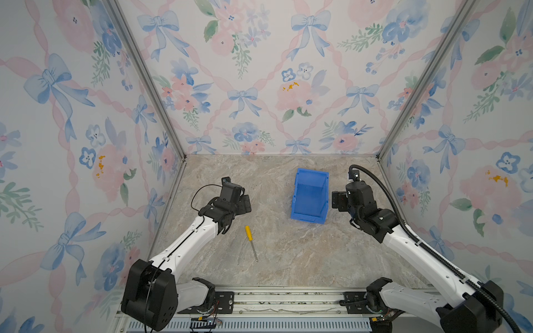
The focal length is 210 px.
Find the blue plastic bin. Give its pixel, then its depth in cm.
(311, 191), 106.4 cm
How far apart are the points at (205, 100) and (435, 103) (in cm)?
100.5
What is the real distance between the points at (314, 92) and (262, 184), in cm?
51.2
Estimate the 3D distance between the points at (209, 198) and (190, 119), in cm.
42.4
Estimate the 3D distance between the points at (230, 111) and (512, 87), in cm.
99.2
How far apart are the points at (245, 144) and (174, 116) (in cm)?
39.6
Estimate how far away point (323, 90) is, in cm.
94.9
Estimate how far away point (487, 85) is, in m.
0.647
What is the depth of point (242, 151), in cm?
124.0
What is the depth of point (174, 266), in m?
0.437
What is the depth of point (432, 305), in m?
0.485
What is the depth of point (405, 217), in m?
1.029
